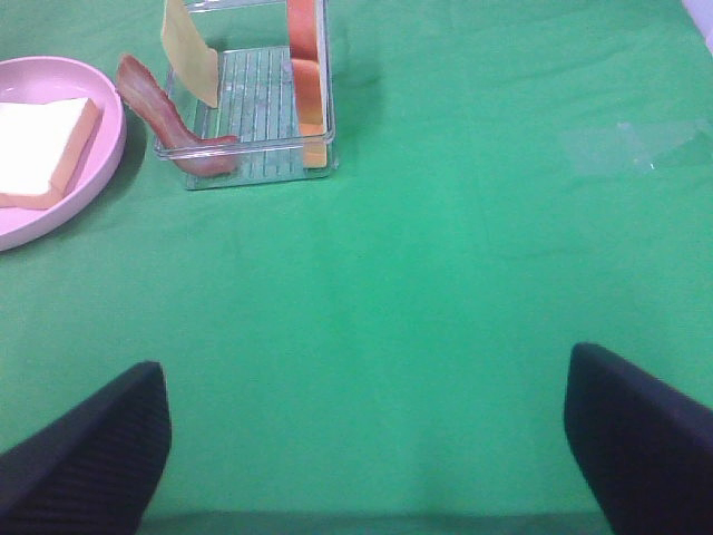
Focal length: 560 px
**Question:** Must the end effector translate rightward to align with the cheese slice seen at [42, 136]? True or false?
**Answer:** False.

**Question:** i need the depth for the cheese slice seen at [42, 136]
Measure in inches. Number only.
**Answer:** 17.3

